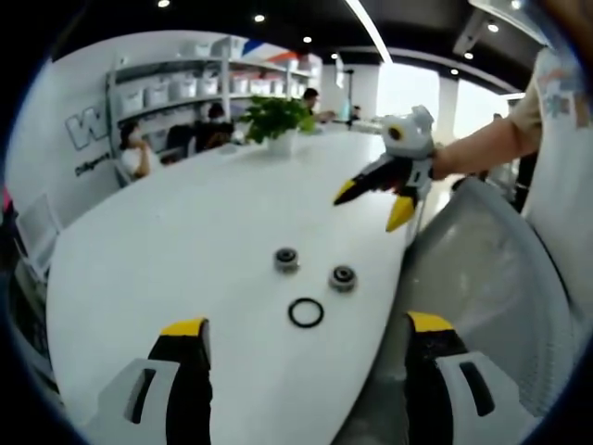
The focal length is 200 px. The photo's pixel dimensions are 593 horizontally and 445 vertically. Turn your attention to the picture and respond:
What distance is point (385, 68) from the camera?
3.55 m

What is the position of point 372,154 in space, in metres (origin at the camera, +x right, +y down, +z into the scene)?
(0.372, -0.397, 0.964)

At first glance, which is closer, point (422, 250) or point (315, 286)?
point (315, 286)

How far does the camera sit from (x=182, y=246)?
350 mm

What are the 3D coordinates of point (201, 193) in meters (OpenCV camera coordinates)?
(-0.323, -0.111, 0.562)

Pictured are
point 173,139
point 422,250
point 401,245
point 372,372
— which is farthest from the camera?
point 173,139

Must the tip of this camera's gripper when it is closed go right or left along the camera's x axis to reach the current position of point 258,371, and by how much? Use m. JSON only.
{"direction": "left", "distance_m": 0.054}

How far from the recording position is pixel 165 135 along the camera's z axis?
1.66 meters

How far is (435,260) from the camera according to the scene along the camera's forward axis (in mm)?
280

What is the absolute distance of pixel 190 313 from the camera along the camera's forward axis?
0.753ft

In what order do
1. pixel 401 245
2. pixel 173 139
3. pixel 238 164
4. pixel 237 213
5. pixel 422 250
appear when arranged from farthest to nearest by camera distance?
pixel 173 139 → pixel 238 164 → pixel 237 213 → pixel 401 245 → pixel 422 250

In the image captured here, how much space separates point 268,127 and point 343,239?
0.66m

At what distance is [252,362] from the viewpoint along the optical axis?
18.4 cm

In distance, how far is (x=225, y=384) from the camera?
157mm

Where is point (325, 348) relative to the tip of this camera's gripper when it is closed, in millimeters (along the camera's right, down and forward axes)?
(24, 84, 87)

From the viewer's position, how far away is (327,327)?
0.740 feet

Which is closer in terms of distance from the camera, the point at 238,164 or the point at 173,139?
the point at 238,164

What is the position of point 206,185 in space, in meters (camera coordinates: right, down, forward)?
(-0.332, -0.145, 0.609)

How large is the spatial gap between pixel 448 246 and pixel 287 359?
0.973ft

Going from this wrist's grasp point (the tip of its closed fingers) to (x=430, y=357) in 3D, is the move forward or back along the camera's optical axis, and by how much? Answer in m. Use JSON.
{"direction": "back", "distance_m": 0.060}

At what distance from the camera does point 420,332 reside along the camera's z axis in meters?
0.07

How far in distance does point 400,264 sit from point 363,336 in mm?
156

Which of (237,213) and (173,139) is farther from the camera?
(173,139)

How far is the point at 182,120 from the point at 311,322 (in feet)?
9.36

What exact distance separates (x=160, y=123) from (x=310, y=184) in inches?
96.12

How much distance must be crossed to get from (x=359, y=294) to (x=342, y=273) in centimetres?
4.0

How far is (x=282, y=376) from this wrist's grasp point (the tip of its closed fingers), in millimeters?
123
